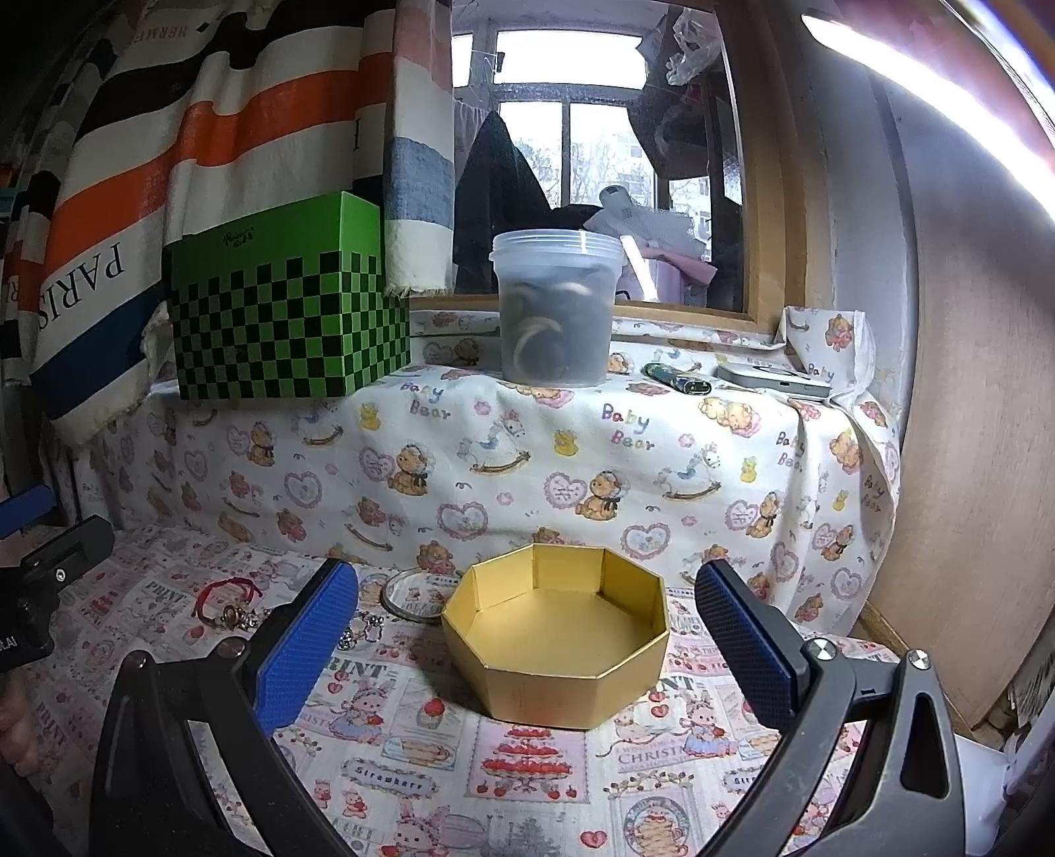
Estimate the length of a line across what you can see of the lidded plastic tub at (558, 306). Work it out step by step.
Actual size ≈ 7.8 cm
Edge pixels: (499, 304), (612, 312)
Size in the image = √((612 - 499)² + (312 - 304)²) = 113 px
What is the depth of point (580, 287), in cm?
24.5
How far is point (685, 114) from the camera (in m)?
0.38
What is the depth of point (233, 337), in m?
0.22
